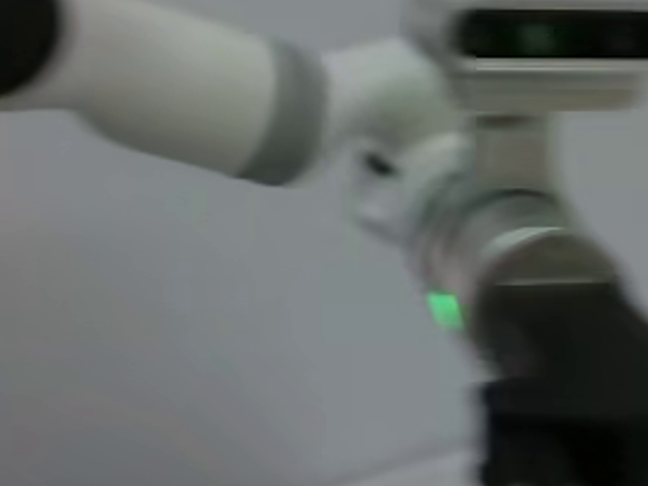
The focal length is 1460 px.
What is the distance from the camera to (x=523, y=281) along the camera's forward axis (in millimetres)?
493

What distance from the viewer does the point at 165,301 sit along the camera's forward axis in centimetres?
90.8

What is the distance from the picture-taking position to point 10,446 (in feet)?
3.011

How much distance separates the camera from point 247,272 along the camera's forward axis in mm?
907

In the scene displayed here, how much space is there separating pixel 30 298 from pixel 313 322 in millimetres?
168

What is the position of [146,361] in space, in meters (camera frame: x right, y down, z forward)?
(-0.106, 0.071, 0.913)

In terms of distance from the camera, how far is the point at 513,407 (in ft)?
1.446

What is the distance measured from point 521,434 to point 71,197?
1.671 feet

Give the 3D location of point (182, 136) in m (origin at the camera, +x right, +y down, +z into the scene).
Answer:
(-0.052, -0.039, 0.545)

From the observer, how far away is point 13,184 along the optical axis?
0.895 meters

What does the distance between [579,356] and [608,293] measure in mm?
37

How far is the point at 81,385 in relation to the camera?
35.98 inches

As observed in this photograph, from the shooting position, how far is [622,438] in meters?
0.432

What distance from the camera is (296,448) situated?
0.923 metres

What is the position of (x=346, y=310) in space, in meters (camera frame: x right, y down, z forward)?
(0.014, 0.042, 0.913)
